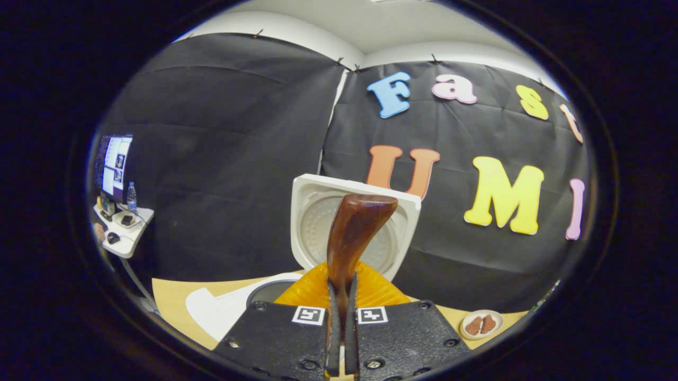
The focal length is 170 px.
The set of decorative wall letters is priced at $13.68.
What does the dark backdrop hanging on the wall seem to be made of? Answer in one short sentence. It seems to be made of fabric.
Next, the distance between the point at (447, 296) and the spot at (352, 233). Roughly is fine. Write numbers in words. Seventy-one centimetres
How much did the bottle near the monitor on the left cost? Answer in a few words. Can't tell from the photo.
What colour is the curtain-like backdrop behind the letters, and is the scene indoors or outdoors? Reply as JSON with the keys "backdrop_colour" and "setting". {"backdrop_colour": "black", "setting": "indoors"}
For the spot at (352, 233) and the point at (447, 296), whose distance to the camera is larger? The point at (447, 296)
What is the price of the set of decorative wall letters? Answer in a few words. $13.68
